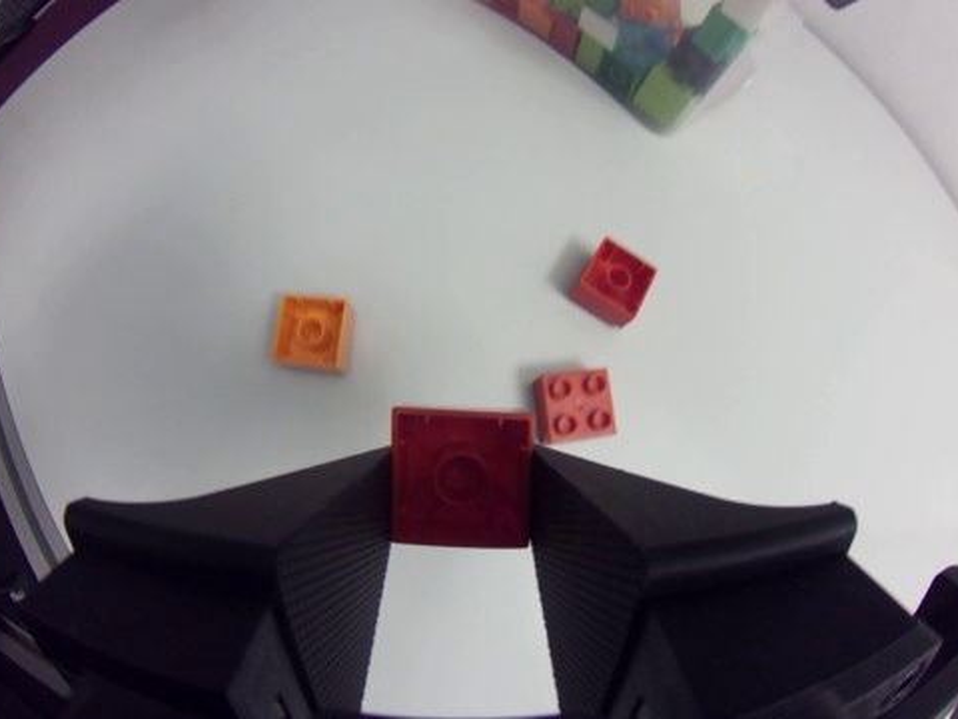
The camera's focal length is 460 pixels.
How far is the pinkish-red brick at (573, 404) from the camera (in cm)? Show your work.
True span ≈ 3.1 cm
Opposite edges: (570, 370), (576, 439)
Apparent span = √((576 - 570)² + (439 - 370)²) = 69 px
Distance = focal length · true span / apparent span = 460 · 3.1 / 69 = 20.7 cm
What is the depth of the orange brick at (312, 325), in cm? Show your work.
True span ≈ 3.3 cm
Opposite edges: (308, 368), (316, 296)
Apparent span = √((316 - 308)² + (368 - 296)²) = 72 px
Distance = focal length · true span / apparent span = 460 · 3.3 / 72 = 21.1 cm
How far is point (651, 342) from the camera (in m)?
0.225
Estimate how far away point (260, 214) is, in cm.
23.2
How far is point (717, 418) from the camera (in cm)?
21.6
